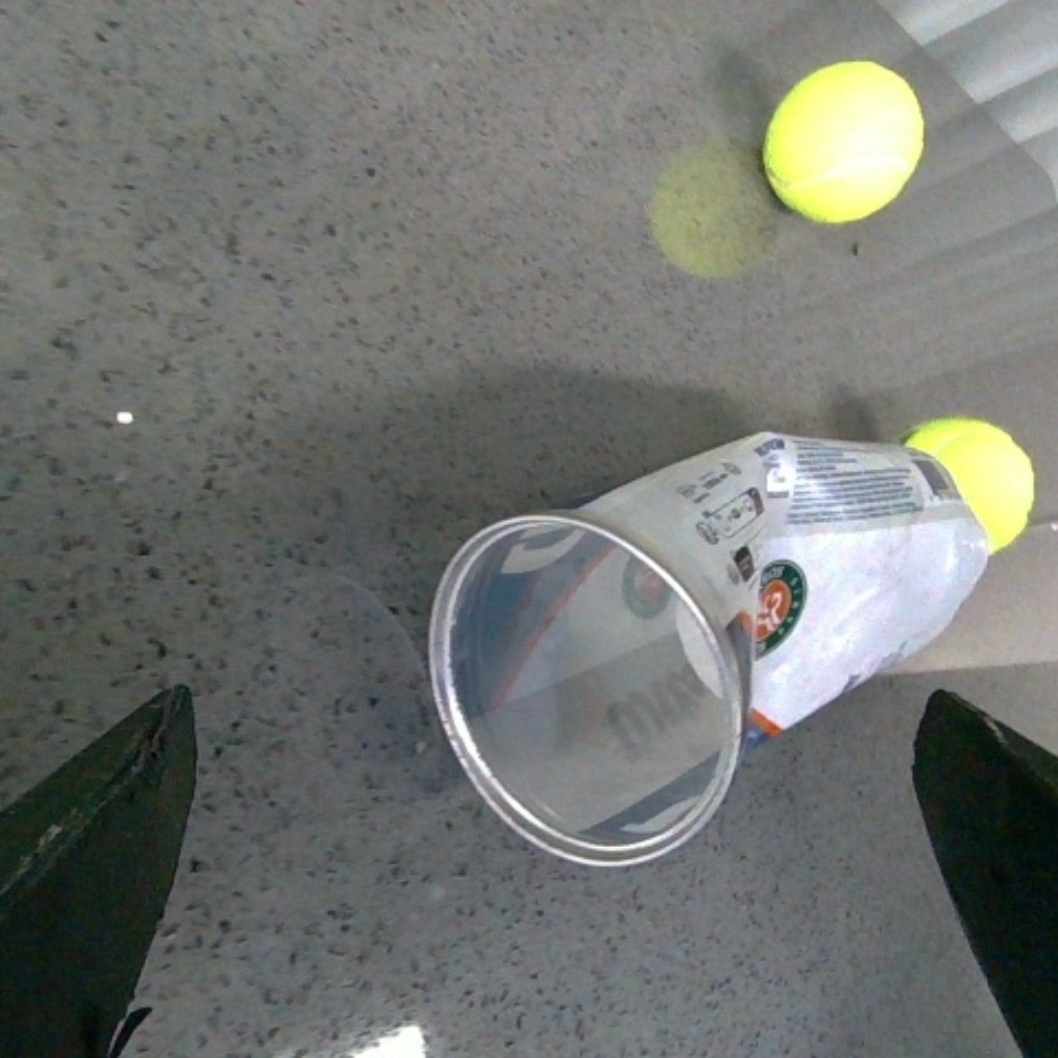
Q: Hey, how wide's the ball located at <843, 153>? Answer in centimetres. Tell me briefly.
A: The breadth of the ball located at <843, 153> is about 6.6cm.
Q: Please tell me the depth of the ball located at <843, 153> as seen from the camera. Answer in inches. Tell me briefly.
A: Relative to the camera, the ball located at <843, 153> sits at a depth of 14.8in.
